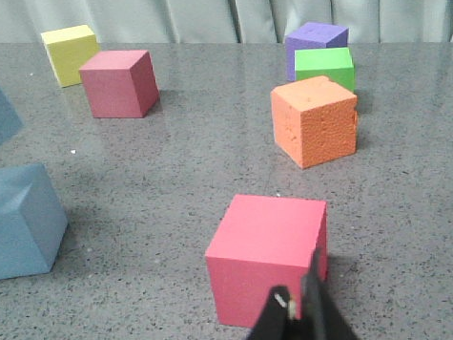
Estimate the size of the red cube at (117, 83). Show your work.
Actual size ≈ 8.3 cm
Endpoints: (83, 85), (156, 82)
Apparent size = √((156 − 83)² + (85 − 82)²) = 73 px
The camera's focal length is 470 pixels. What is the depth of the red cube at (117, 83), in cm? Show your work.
Distance = focal length × actual size ÷ apparent size = 470 × 8.3 ÷ 73 = 53.4 cm
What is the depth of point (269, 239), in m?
0.276
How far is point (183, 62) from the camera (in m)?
0.697
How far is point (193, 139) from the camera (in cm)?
50.4
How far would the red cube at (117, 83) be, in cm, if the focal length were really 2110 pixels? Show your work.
Distance = focal length × actual size ÷ apparent size = 2110 × 8.3 ÷ 73 = 239.9 cm
